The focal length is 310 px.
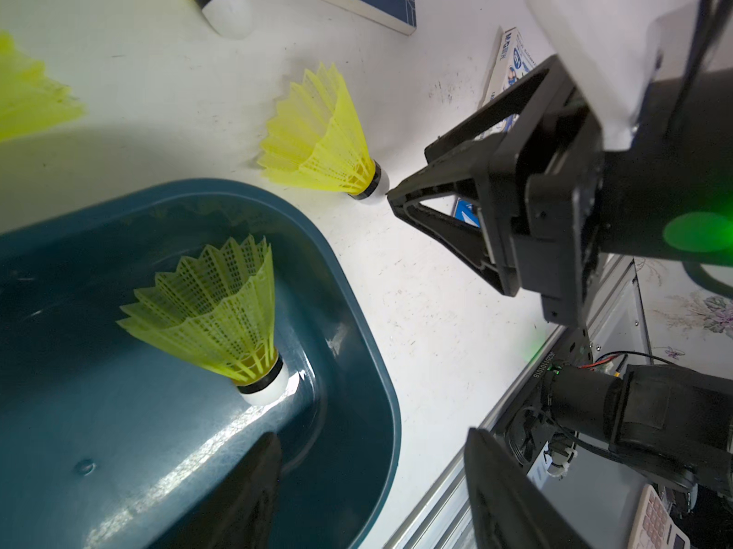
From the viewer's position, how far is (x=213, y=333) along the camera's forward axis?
0.12 m

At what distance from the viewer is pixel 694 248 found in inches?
3.52

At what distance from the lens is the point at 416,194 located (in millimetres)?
155

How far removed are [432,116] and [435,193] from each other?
142 millimetres

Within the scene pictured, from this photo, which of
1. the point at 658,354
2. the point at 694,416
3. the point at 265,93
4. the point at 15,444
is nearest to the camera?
the point at 15,444

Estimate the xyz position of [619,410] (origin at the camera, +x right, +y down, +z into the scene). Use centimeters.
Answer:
(23.9, 12.0, 28.1)

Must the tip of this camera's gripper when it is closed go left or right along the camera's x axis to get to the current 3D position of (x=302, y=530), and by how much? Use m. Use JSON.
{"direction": "left", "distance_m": 0.035}

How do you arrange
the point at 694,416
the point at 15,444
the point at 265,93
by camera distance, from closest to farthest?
the point at 15,444
the point at 265,93
the point at 694,416

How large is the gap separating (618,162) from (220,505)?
5.58 inches

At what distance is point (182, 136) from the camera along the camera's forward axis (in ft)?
0.52

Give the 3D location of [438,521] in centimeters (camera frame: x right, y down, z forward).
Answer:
(6.2, 19.8, 26.3)

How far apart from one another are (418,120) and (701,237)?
0.643 feet

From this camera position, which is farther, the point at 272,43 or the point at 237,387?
the point at 272,43

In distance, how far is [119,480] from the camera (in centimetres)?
14.8

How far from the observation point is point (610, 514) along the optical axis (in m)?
0.45

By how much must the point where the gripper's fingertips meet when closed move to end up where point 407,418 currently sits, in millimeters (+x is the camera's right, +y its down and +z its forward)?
(29, 57, 147)

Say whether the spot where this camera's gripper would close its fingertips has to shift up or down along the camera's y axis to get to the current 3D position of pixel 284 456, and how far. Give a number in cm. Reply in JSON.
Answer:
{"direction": "down", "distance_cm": 5.1}

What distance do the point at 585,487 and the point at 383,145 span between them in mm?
491

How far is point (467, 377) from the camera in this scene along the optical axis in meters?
0.28

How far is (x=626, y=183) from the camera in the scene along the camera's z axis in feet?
0.32

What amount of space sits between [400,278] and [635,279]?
51.6 cm

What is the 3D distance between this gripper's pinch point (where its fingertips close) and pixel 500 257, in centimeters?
8.1

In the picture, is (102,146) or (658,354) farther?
(658,354)

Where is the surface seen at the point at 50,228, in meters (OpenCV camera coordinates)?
(-0.087, -0.012, 0.088)

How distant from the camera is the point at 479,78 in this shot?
11.12 inches

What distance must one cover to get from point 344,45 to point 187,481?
260 mm

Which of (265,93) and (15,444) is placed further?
(265,93)
